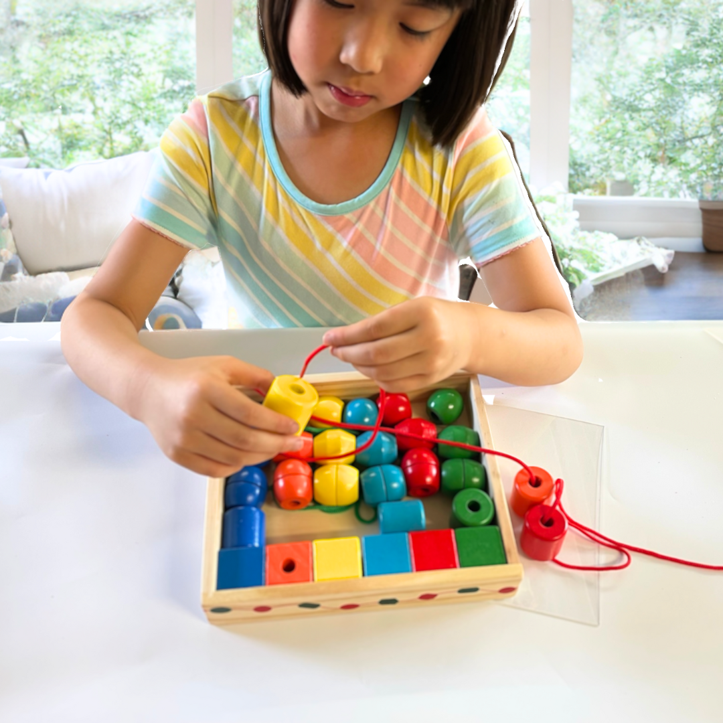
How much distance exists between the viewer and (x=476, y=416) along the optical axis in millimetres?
617

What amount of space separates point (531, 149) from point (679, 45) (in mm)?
523

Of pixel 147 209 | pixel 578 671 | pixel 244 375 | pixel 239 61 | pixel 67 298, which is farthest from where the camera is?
pixel 239 61

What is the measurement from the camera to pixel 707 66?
211cm

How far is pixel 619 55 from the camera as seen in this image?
2.11 metres

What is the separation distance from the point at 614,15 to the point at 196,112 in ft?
5.84

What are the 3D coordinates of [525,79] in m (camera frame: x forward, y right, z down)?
(2.15, 0.51, -0.89)

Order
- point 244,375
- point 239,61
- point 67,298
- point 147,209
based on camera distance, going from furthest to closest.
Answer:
1. point 239,61
2. point 67,298
3. point 147,209
4. point 244,375

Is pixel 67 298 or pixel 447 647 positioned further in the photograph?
pixel 67 298

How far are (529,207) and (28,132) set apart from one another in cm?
178

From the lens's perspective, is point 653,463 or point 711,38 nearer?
point 653,463

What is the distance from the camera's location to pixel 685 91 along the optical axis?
2.13 metres

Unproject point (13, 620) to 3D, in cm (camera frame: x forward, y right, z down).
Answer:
(49, -25, 19)

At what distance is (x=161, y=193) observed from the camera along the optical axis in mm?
745

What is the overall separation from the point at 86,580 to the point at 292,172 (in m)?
0.49

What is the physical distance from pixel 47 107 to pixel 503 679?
2.11 m

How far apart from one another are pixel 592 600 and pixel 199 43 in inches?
77.8

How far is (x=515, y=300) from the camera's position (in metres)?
0.74

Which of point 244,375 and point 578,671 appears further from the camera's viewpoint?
point 244,375

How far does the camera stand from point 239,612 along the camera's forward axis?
48cm

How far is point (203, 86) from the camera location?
6.75 ft

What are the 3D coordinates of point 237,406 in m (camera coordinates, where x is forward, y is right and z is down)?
(0.51, -0.09, 0.03)

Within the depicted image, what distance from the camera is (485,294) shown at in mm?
1233
